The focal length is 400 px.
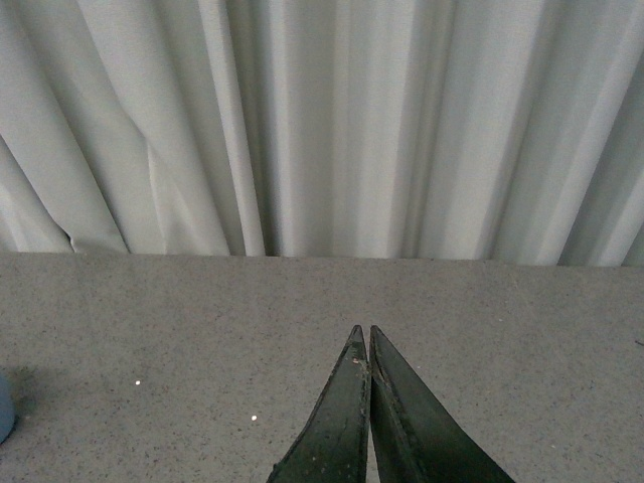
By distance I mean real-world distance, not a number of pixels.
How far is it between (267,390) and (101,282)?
0.998ft

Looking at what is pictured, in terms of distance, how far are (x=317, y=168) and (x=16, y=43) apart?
0.37m

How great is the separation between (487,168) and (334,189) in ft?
0.70

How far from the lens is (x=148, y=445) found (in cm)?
35.4

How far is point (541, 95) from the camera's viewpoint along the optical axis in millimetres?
517

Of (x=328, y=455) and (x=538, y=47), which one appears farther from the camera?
(x=538, y=47)

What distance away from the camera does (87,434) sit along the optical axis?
36.3 cm

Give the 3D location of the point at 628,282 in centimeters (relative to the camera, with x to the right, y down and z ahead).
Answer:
(43.1, 5.1, 55.9)

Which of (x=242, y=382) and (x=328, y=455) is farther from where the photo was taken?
(x=242, y=382)

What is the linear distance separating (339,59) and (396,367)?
1.599ft

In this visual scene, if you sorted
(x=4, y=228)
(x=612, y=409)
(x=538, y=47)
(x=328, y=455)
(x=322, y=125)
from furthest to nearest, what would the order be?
1. (x=4, y=228)
2. (x=322, y=125)
3. (x=538, y=47)
4. (x=612, y=409)
5. (x=328, y=455)

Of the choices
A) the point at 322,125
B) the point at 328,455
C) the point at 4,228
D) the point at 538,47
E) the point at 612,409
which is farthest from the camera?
the point at 4,228

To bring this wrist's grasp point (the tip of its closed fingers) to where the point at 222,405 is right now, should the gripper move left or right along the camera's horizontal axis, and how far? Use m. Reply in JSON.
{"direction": "left", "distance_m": 0.105}

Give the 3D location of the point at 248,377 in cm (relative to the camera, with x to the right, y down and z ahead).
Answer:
(-7.8, 13.7, 41.7)

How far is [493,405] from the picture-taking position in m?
0.39

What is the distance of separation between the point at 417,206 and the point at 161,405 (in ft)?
1.40

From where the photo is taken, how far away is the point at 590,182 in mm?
573

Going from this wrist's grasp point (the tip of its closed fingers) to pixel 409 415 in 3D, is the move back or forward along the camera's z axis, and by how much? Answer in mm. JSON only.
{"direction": "back", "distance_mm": 30}

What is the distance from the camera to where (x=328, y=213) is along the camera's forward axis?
0.62m

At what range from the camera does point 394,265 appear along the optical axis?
0.59 m

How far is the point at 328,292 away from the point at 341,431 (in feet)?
1.55

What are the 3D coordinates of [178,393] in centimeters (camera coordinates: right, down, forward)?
(-14.4, 14.8, 40.0)

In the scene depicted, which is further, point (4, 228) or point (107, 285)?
point (4, 228)

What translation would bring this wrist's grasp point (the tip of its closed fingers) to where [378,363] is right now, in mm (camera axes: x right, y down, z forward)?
(4, 2, -17)

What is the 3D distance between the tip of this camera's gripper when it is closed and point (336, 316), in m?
0.40

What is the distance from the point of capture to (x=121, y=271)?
1.873ft

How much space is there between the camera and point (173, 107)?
1.557 feet
